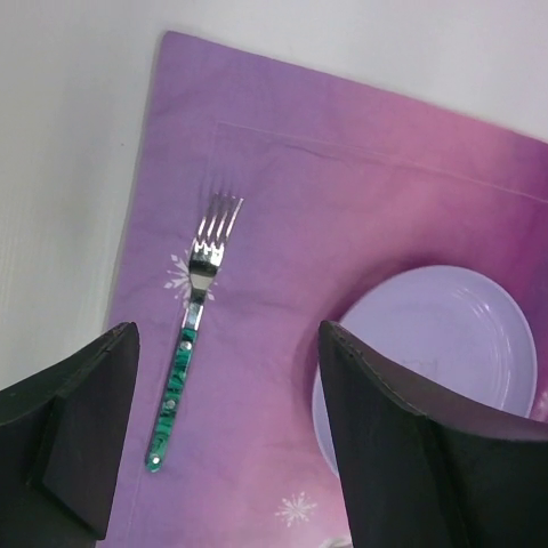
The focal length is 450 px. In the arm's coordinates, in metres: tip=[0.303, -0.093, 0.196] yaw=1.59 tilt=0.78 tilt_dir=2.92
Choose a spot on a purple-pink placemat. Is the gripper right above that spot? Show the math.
Purple-pink placemat: at (367, 183)
Where the gripper would land: (172, 273)
Error right in the image ≈ 0.149 m
Error up in the image ≈ 0.066 m
Image right, in the arm's axes = (cos(yaw), sin(yaw)) = (cos(1.59), sin(1.59)) = (-0.019, 1.000)
Image up, in the arm's axes = (-sin(yaw), cos(yaw)) = (-1.000, -0.019)
Move = error right × image right + error up × image up = 0.149 × (-0.019, 1.000) + 0.066 × (-1.000, -0.019) = (-0.069, 0.148) m
New position = tip + move = (0.303, -0.093) + (-0.069, 0.148) = (0.234, 0.055) m
Length of the move = √((-0.069)² + 0.148²) = 0.163 m
Lined up (within 0.02 m)? 0.163 ≥ 0.02, so no
